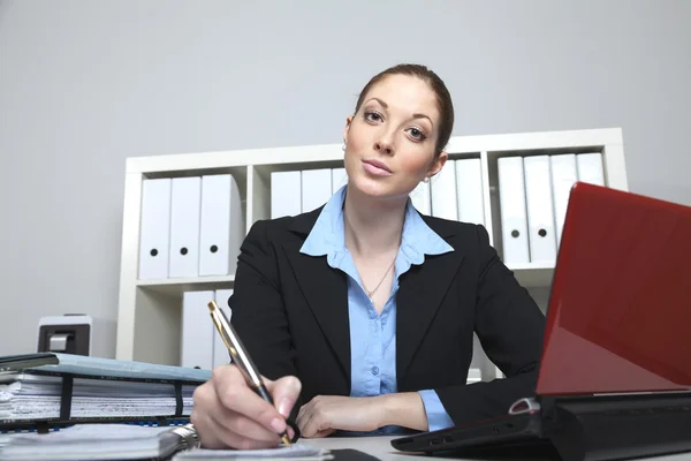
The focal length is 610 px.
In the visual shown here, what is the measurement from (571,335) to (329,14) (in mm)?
2382

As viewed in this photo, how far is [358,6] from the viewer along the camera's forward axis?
104 inches

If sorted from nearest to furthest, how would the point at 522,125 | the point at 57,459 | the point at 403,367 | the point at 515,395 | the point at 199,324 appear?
the point at 57,459 < the point at 515,395 < the point at 403,367 < the point at 199,324 < the point at 522,125

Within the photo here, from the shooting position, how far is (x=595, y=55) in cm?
248

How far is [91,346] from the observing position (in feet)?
7.04

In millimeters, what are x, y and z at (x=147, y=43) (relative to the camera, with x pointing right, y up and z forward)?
(-888, 841, 2748)

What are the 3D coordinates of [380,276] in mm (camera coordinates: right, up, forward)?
(78, -101, 1359)

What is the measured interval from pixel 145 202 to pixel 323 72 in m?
0.97

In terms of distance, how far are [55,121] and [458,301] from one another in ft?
7.21

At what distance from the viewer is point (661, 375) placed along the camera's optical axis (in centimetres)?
60

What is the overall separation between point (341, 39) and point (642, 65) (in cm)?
123

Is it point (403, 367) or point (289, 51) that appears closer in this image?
point (403, 367)

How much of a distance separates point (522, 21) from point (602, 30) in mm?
323

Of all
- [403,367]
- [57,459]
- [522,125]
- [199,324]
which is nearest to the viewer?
[57,459]

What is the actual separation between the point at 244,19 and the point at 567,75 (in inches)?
55.1

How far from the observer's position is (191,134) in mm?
2629

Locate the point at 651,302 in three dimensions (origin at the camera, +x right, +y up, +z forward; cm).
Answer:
(28, -7, 56)

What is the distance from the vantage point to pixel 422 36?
8.50ft

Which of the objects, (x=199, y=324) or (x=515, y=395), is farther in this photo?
(x=199, y=324)

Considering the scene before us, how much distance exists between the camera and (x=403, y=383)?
1.22 meters

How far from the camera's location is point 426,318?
1233 mm

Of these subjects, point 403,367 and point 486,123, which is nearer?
point 403,367

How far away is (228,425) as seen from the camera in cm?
61
